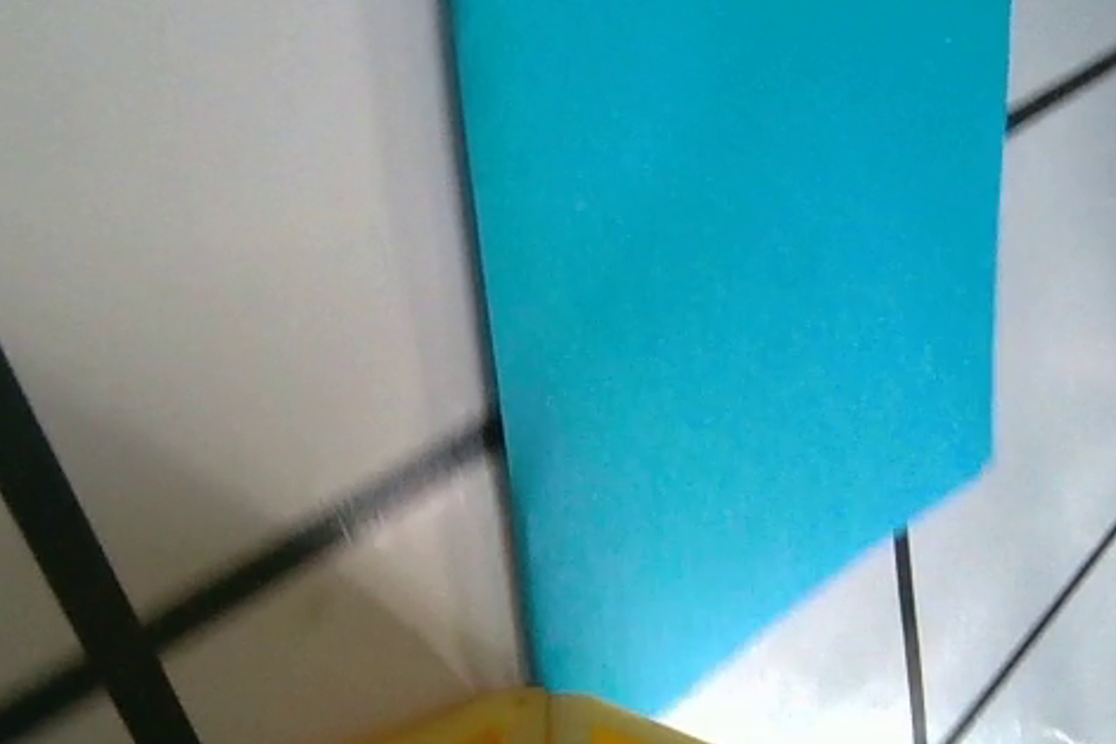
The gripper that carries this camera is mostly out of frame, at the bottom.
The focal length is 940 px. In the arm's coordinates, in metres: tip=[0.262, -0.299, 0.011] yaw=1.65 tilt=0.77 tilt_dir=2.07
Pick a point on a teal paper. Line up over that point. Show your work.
Teal paper: pixel (733, 34)
Spot straight below the gripper: (519, 732)
Gap right in the picture ≈ 0.028 m
Gap up in the picture ≈ 0.071 m
Picture right, in the arm's axes = (cos(yaw), sin(yaw)) = (cos(1.65), sin(1.65)) = (-0.079, 0.997)
Picture up, in the arm's axes = (-sin(yaw), cos(yaw)) = (-0.997, -0.079)
Move = gap right · picture right + gap up · picture up = 0.028 · (-0.079, 0.997) + 0.071 · (-0.997, -0.079) = (-0.073, 0.022) m
New position = tip + move = (0.262, -0.299) + (-0.073, 0.022) = (0.189, -0.277) m
Distance to move = √((-0.073)² + 0.022²) = 0.076 m
Lined up before the move (within 0.02 m)? 0.076 ≥ 0.02, so no
